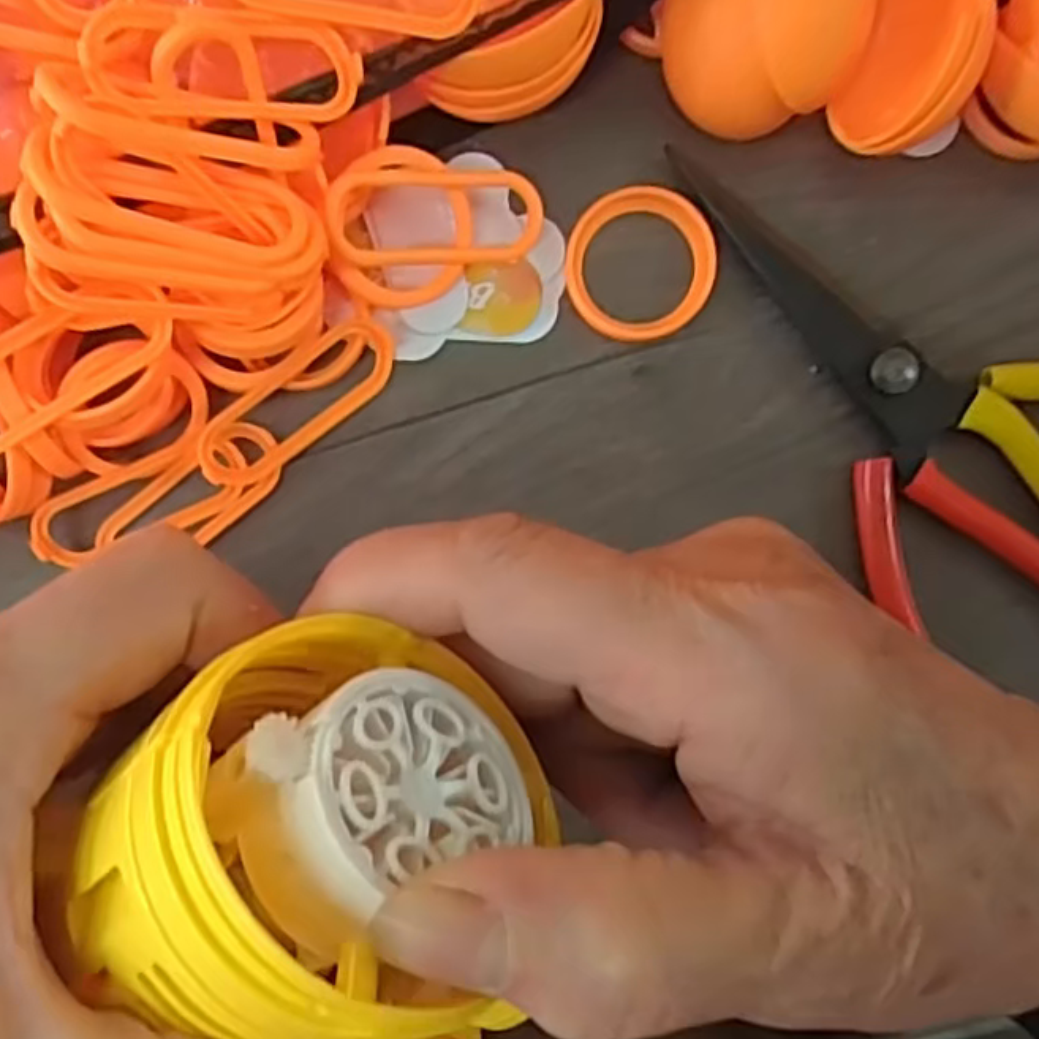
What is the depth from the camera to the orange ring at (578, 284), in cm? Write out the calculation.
Opposite edges: (640, 185), (640, 343)
True span parallel to the image plane ≈ 3.8 cm
Span in pixels = 343 - 185 = 158 px
Focal length ≈ 950 px
Distance = focal length · true span / span in pixels = 950 · 3.8 / 158 = 22.8 cm
